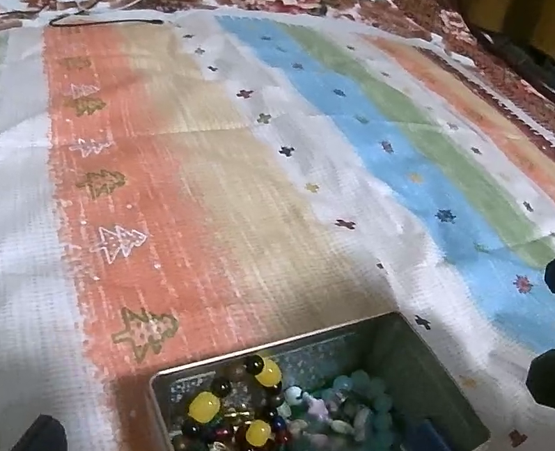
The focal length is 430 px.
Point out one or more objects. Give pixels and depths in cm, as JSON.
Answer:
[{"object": "striped cloth", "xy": [161, 177], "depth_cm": 36.3}, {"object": "open metal tin", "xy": [432, 372], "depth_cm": 20.4}]

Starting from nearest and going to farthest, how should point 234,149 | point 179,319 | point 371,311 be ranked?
point 179,319
point 371,311
point 234,149

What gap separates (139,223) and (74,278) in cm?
7.2

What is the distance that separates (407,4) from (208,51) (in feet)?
2.589

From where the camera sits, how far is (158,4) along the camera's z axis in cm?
74.9

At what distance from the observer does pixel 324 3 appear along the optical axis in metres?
0.971

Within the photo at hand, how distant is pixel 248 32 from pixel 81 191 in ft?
1.683

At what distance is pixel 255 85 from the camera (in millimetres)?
533

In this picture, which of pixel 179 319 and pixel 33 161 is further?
pixel 33 161

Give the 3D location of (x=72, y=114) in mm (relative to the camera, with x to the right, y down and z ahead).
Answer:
(-207, -124, 401)

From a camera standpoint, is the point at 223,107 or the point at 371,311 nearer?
the point at 371,311

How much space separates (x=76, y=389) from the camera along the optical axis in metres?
0.207

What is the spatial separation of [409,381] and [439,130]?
47.5 cm

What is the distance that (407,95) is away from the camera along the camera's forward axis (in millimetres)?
680

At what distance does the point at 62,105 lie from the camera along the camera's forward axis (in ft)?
1.389

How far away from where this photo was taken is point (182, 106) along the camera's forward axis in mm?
464

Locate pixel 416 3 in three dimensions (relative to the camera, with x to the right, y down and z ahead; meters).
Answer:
(0.419, -0.677, 1.116)

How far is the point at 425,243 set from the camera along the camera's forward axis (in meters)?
0.377
